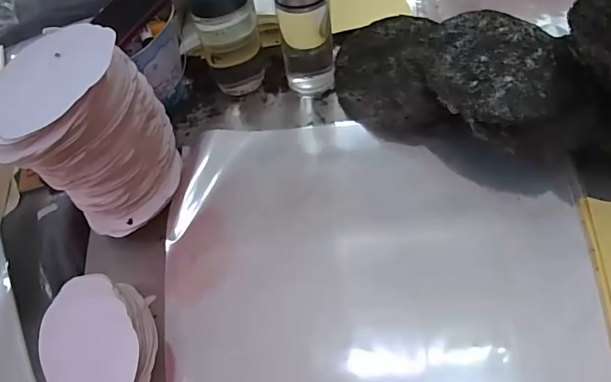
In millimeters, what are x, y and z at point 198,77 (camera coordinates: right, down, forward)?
(-172, -186, 710)

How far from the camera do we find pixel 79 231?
59.2 centimetres

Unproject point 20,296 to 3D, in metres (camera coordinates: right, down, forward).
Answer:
(-0.407, 0.115, 0.545)

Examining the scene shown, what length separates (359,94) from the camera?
0.613 metres

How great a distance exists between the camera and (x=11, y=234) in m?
0.594

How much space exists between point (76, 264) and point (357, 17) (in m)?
0.647

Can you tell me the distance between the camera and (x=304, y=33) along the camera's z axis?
536mm

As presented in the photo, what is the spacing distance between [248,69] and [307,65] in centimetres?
10.2

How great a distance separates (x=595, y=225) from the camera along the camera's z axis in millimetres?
484

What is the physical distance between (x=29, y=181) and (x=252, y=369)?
0.469m

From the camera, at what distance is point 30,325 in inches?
20.67

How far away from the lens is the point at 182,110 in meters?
0.669

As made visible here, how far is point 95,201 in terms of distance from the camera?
513 mm

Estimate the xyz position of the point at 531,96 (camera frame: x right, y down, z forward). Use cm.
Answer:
(26.8, -12.9, 51.3)

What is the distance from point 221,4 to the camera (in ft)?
1.752
